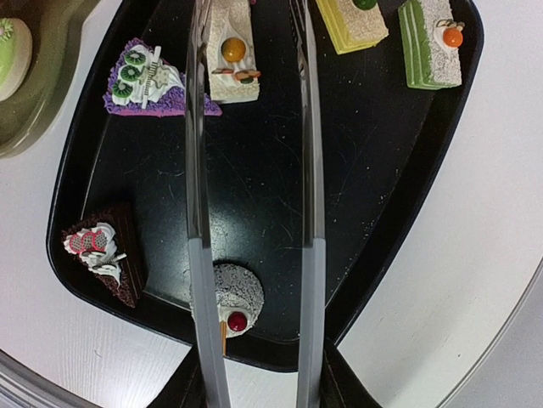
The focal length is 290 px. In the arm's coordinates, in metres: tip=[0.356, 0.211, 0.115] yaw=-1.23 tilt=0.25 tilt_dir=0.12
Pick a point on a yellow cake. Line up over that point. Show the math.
Yellow cake: at (357, 29)
Going straight down, the gripper lands at: (254, 241)
Offset right in the image: about 0.062 m
Offset up in the image: about 0.139 m
Image right, in the arm's axes = (cos(yaw), sin(yaw)) = (cos(-1.23), sin(-1.23)) = (0.334, -0.942)
Image up, in the arm's axes = (-sin(yaw), cos(yaw)) = (0.942, 0.334)
Move = offset right * image right + offset up * image up = 0.062 * (0.334, -0.942) + 0.139 * (0.942, 0.334) = (0.152, -0.012) m
Goal = tip + move = (0.356, 0.211) + (0.152, -0.012) = (0.508, 0.199) m
Length of the move = sqrt(0.152^2 + (-0.012)^2) = 0.152 m
Lined up to begin with (within 0.02 m)? 0.152 >= 0.02, so no
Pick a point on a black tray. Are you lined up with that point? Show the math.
Black tray: at (387, 131)
Going straight down, the gripper lands at: (254, 241)
Offset right in the image: about 0.098 m
Offset up in the image: about 0.079 m
Image right, in the arm's axes = (cos(yaw), sin(yaw)) = (cos(-1.23), sin(-1.23)) = (0.334, -0.942)
Image up, in the arm's axes = (-sin(yaw), cos(yaw)) = (0.942, 0.334)
Move = offset right * image right + offset up * image up = 0.098 * (0.334, -0.942) + 0.079 * (0.942, 0.334) = (0.107, -0.066) m
Goal = tip + move = (0.356, 0.211) + (0.107, -0.066) = (0.463, 0.145) m
Length of the move = sqrt(0.107^2 + (-0.066)^2) = 0.126 m
Lined up (within 0.02 m)? 0.126 >= 0.02, so no
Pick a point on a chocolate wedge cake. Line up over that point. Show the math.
Chocolate wedge cake: at (103, 241)
Going straight down, the gripper lands at: (254, 241)
Offset right in the image: about -0.098 m
Offset up in the image: about 0.015 m
Image right, in the arm's axes = (cos(yaw), sin(yaw)) = (cos(-1.23), sin(-1.23)) = (0.334, -0.942)
Image up, in the arm's axes = (-sin(yaw), cos(yaw)) = (0.942, 0.334)
Move = offset right * image right + offset up * image up = -0.098 * (0.334, -0.942) + 0.015 * (0.942, 0.334) = (-0.019, 0.097) m
Goal = tip + move = (0.356, 0.211) + (-0.019, 0.097) = (0.337, 0.308) m
Length of the move = sqrt((-0.019)^2 + 0.097^2) = 0.099 m
Lined up to begin with (within 0.02 m)? 0.099 >= 0.02, so no
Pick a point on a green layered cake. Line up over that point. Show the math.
Green layered cake: at (430, 33)
Going straight down, the gripper lands at: (254, 241)
Offset right in the image: about 0.115 m
Offset up in the image: about 0.145 m
Image right, in the arm's axes = (cos(yaw), sin(yaw)) = (cos(-1.23), sin(-1.23)) = (0.334, -0.942)
Image up, in the arm's axes = (-sin(yaw), cos(yaw)) = (0.942, 0.334)
Move = offset right * image right + offset up * image up = 0.115 * (0.334, -0.942) + 0.145 * (0.942, 0.334) = (0.175, -0.060) m
Goal = tip + move = (0.356, 0.211) + (0.175, -0.060) = (0.531, 0.151) m
Length of the move = sqrt(0.175^2 + (-0.060)^2) = 0.185 m
Lined up to begin with (within 0.02 m)? 0.185 >= 0.02, so no
